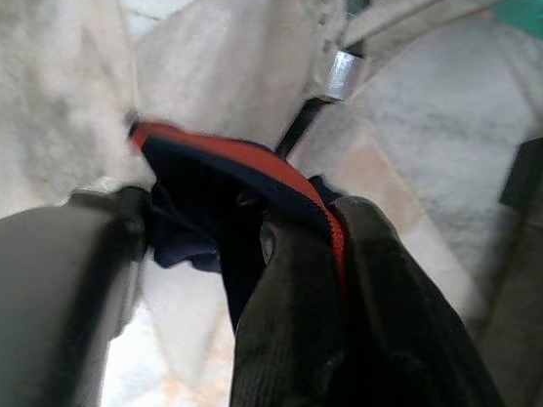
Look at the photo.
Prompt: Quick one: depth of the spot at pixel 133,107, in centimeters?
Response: approximately 51.6 cm

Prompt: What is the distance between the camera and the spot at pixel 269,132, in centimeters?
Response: approximately 56.5 cm

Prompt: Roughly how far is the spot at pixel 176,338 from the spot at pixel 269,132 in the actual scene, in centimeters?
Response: approximately 34.0 cm

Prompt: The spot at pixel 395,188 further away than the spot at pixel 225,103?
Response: yes

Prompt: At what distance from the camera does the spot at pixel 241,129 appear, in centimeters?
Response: approximately 55.4 cm

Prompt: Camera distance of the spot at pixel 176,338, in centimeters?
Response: approximately 59.8 cm

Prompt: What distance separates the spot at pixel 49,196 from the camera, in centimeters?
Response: approximately 51.2 cm

